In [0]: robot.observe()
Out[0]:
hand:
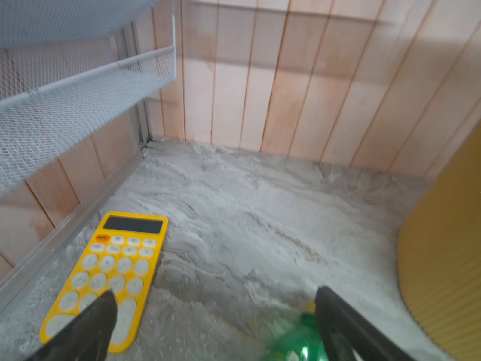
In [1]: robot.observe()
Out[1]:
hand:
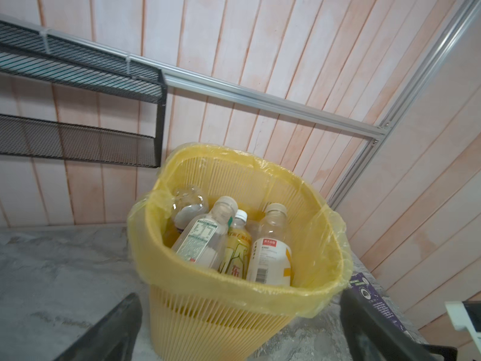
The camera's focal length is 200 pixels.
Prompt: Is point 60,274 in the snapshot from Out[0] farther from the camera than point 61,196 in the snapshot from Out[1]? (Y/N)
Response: N

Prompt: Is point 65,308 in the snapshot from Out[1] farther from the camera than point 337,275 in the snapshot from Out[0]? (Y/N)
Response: Y

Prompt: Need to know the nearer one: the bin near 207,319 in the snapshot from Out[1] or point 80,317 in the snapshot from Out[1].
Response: bin near 207,319 in the snapshot from Out[1]

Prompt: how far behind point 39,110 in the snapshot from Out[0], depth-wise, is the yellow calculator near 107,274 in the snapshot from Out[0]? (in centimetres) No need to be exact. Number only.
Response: 8

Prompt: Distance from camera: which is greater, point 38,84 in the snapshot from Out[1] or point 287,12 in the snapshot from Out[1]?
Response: point 287,12 in the snapshot from Out[1]

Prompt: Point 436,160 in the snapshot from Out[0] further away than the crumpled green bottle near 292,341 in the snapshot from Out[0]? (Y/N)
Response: Y

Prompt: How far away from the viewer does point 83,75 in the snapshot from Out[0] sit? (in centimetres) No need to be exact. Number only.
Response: 15

